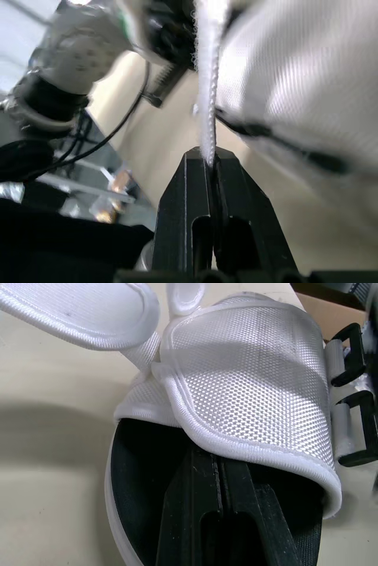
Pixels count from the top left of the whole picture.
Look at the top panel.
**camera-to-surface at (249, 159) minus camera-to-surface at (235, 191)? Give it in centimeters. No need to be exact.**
About 8 cm

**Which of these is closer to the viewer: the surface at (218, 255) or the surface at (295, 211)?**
The surface at (218, 255)

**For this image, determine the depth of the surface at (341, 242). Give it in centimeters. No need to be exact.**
About 10 cm

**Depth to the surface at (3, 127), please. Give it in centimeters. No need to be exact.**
About 22 cm

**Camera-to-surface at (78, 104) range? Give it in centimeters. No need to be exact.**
About 24 cm

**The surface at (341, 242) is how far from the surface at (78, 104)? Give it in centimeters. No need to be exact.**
About 24 cm

